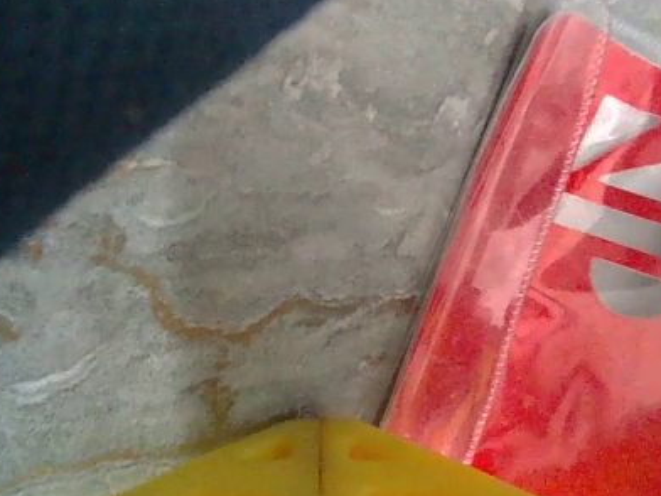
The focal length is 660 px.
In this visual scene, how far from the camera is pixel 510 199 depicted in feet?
0.311

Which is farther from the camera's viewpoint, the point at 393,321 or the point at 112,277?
the point at 393,321

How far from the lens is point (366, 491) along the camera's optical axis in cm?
7.2

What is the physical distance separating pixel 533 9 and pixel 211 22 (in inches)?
1.87

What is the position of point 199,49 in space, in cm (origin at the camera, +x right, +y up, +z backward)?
(-1.3, 2.0, -6.4)

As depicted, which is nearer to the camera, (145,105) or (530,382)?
(145,105)

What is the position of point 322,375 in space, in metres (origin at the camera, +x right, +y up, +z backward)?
(-0.001, -0.017, -0.091)

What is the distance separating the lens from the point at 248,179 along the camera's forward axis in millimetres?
73

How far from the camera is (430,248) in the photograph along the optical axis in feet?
0.309

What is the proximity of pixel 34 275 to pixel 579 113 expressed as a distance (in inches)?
2.92

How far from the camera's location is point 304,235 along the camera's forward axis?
0.264ft

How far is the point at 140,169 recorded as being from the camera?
0.065m

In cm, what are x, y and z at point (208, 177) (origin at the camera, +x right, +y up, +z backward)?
(-1.3, 0.8, -7.0)

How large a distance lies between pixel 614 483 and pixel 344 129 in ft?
0.248

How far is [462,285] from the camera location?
0.097 metres

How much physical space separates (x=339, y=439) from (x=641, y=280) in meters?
0.056

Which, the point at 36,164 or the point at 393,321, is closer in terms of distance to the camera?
the point at 36,164

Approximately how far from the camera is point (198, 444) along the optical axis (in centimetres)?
8.3

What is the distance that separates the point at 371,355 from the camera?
95 millimetres

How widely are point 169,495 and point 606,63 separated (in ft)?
0.269
